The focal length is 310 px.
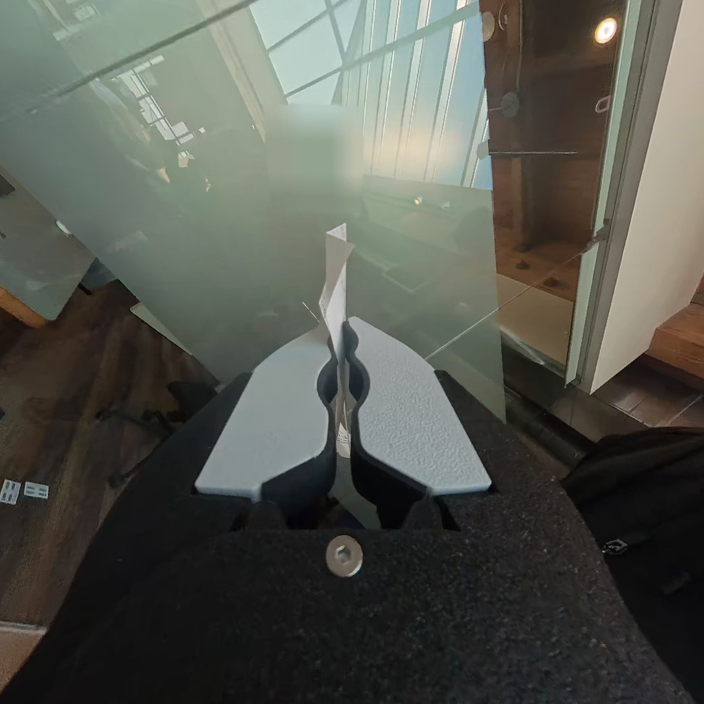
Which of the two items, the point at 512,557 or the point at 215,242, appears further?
the point at 215,242

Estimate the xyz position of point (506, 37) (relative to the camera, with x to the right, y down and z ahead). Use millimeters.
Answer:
(926, -1900, 1835)

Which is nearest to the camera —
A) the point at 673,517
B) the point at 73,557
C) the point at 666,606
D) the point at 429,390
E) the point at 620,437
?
the point at 429,390

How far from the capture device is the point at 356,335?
4.43 inches

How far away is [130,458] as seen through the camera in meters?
1.751

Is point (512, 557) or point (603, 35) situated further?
point (603, 35)

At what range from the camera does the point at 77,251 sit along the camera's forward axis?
34.99 inches

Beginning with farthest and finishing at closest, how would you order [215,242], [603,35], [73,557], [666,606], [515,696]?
1. [603,35]
2. [73,557]
3. [215,242]
4. [666,606]
5. [515,696]

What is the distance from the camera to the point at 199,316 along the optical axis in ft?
2.241

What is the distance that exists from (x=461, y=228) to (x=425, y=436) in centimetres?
95.3

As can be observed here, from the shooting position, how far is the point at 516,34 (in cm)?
179.5

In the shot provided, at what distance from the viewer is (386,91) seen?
0.631 m

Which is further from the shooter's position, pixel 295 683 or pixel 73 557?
pixel 73 557

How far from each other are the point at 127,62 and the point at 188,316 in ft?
1.390

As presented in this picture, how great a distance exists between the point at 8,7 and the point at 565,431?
3.104m

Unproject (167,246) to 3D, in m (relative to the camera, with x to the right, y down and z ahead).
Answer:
(-0.358, -0.206, 0.585)

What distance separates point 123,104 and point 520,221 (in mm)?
2859

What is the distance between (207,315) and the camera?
69.0 centimetres

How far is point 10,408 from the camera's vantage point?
50.44 inches

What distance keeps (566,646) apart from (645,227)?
170.7 centimetres

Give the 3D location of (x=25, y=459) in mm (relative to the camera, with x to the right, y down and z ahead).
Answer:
(-1300, 422, 1216)

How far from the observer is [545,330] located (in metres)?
1.415

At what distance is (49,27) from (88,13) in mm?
55
